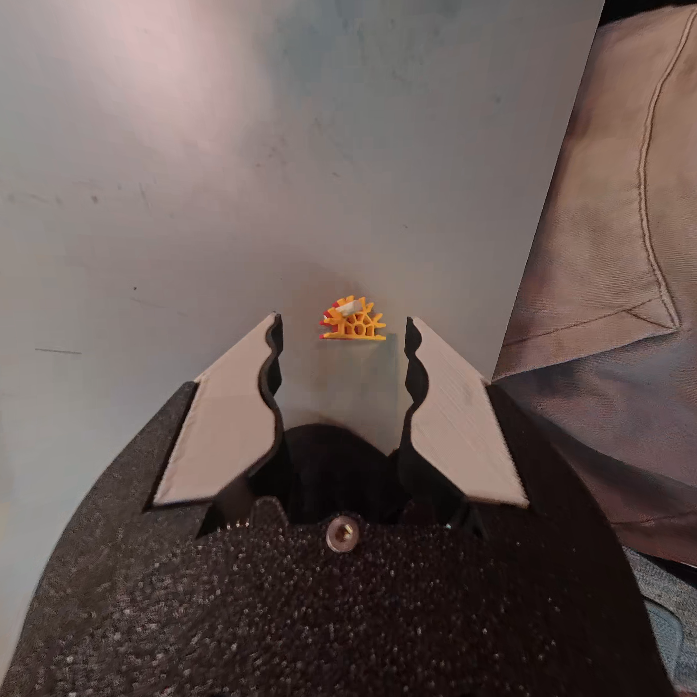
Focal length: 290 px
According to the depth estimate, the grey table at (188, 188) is eighteen centimetres from the camera.
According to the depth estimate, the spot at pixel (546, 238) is nineteen centimetres from the camera.
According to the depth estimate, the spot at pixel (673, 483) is seventeen centimetres from the camera.
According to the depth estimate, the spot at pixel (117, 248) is eighteen centimetres from the camera.
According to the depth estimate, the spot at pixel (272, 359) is ten centimetres from the camera.
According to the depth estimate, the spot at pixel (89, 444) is seventeen centimetres from the camera.
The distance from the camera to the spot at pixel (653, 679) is four centimetres.
